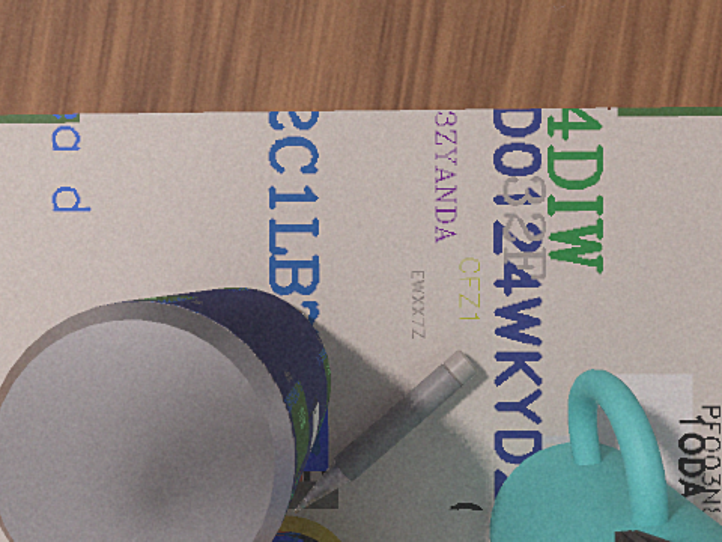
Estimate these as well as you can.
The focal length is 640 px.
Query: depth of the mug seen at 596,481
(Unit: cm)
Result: 20.9 cm
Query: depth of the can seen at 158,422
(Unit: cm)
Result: 14.7 cm
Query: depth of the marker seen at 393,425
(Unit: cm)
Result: 24.4 cm
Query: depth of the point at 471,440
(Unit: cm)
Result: 25.4 cm
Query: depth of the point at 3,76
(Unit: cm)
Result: 26.1 cm
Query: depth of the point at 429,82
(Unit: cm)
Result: 25.5 cm
